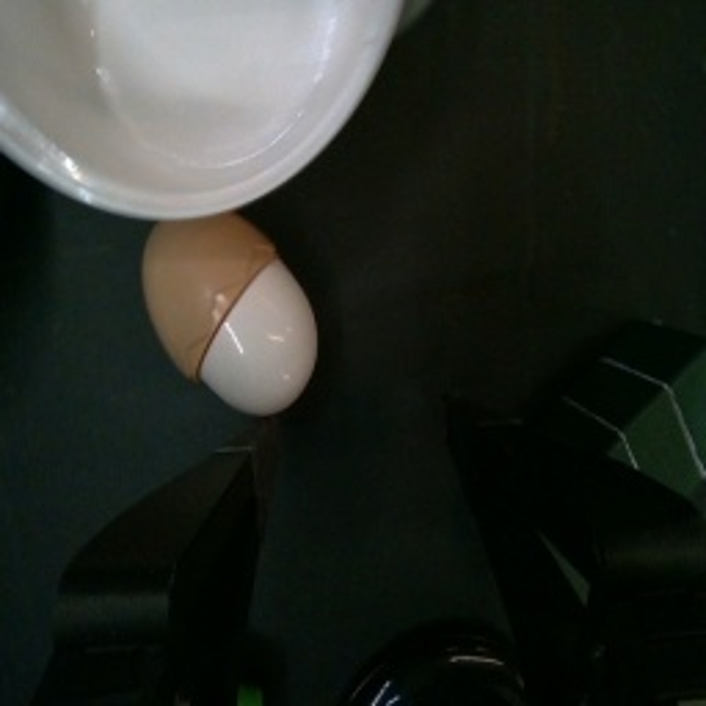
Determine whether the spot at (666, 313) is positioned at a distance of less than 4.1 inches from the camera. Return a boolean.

false

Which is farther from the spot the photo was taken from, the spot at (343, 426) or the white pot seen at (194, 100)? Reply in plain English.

Looking at the spot at (343, 426) and the white pot seen at (194, 100), the one further back is the spot at (343, 426).

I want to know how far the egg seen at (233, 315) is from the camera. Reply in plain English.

Looking through the camera, the egg seen at (233, 315) is about 131 millimetres away.

